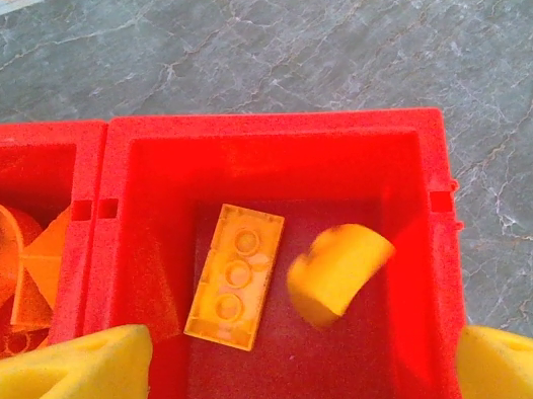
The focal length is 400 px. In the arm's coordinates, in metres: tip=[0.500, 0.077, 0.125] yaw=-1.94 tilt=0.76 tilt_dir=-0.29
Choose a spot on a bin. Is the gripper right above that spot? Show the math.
Bin: pixel (280, 127)
Where the gripper would land: (321, 332)
Offset right in the image ~ -0.010 m
Offset up in the image ~ 0.071 m
Image right, in the arm's axes = (cos(yaw), sin(yaw)) = (cos(-1.94), sin(-1.94)) = (-0.361, -0.933)
Image up, in the arm's axes = (-sin(yaw), cos(yaw)) = (0.933, -0.361)
Move = offset right * image right + offset up * image up = -0.010 * (-0.361, -0.933) + 0.071 * (0.933, -0.361) = (0.070, -0.016) m
New position = tip + move = (0.500, 0.077) + (0.070, -0.016) = (0.570, 0.061) m
Distance to move = sqrt(0.070**2 + (-0.016)**2) = 0.072 m
Lined up (within 0.02 m)? 0.072 >= 0.02, so no
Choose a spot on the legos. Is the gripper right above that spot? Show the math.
Legos: pixel (238, 272)
Where the gripper would land: (321, 332)
Offset right in the image ~ -0.039 m
Offset up in the image ~ 0.028 m
Image right, in the arm's axes = (cos(yaw), sin(yaw)) = (cos(-1.94), sin(-1.94)) = (-0.361, -0.933)
Image up, in the arm's axes = (-sin(yaw), cos(yaw)) = (0.933, -0.361)
Move = offset right * image right + offset up * image up = -0.039 * (-0.361, -0.933) + 0.028 * (0.933, -0.361) = (0.040, 0.026) m
New position = tip + move = (0.500, 0.077) + (0.040, 0.026) = (0.540, 0.103) m
Distance to move = sqrt(0.040**2 + 0.026**2) = 0.048 m
Lined up (within 0.02 m)? 0.048 >= 0.02, so no
